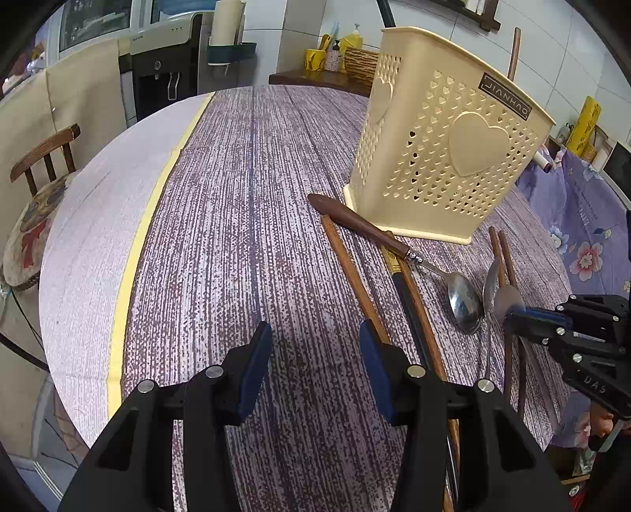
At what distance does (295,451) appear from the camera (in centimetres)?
9.2

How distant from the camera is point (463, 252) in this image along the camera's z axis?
20.1 cm

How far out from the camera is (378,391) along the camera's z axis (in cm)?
7.8

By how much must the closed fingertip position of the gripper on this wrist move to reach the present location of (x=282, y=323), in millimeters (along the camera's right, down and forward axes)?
(-19, -1, 3)

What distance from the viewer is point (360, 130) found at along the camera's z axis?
0.339 metres

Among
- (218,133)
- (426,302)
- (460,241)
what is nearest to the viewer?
(426,302)

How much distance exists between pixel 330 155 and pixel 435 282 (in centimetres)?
18.4

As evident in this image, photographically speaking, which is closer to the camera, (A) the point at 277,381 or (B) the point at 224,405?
(B) the point at 224,405

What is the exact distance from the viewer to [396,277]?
6.44 inches

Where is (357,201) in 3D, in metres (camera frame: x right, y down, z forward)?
(0.034, -0.050, 0.189)

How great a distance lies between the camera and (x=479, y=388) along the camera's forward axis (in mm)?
60

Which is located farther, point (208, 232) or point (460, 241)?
point (460, 241)

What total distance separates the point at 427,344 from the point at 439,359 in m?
0.013

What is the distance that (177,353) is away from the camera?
0.110m

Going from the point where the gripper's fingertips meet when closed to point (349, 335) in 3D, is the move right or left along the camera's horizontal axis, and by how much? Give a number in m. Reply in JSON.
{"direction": "right", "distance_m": 0.020}

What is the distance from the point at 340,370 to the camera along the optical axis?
122mm

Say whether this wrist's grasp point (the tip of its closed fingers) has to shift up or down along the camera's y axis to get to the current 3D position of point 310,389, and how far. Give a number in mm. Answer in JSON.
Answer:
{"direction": "down", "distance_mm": 30}

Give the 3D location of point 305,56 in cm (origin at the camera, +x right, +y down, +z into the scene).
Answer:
(-4.7, -89.6, 75.8)

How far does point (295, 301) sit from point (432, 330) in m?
0.090

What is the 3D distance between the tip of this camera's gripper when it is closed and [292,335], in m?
0.014

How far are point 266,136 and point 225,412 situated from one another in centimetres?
29.4

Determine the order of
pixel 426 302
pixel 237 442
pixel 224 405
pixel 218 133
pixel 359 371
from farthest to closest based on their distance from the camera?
pixel 218 133, pixel 426 302, pixel 359 371, pixel 237 442, pixel 224 405

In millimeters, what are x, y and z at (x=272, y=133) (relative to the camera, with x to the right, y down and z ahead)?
(-56, -169, 277)

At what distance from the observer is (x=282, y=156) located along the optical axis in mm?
244

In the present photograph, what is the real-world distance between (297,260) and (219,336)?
72 mm

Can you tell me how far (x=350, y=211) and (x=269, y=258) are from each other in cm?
7.0

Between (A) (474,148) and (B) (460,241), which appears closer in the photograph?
(A) (474,148)
